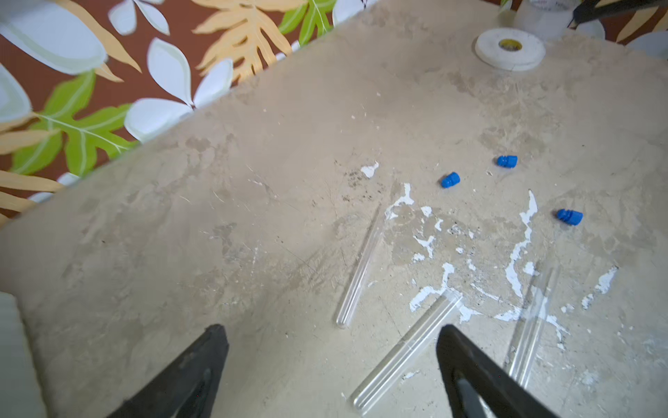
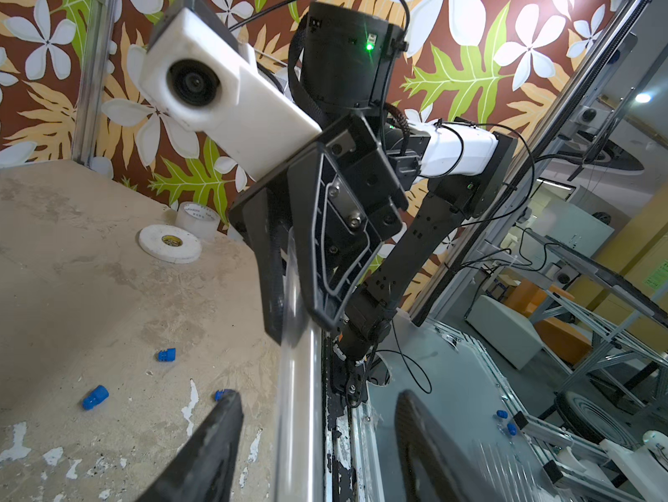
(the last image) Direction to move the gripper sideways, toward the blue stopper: left.
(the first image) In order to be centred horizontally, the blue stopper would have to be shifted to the left.
